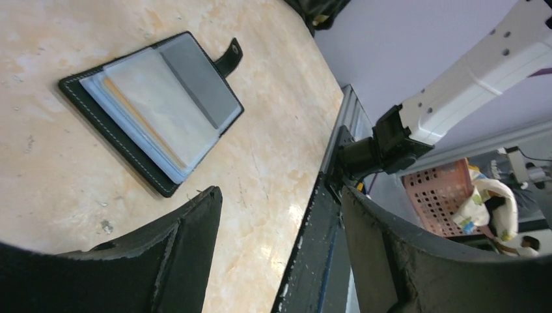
Input: Can you tell how far the point at (515, 36) is from the camera (millimetres)?
Output: 290
Input: Roughly how far is the point at (188, 15) from the card holder near (153, 111) in the actual scene (millimetres)?
Output: 153
Input: Quick one: the card holder near (153, 111) nearer the lens than the point at (321, 124)? (Y/N)
Output: Y
Input: How far away from the viewer does the point at (112, 123) sit (millimetres)?
Output: 194
Input: For this image, determine the depth of the point at (162, 157). Use millimetres.
Output: 214
Input: what depth is the point at (94, 223) at
Use millimetres.
Output: 173
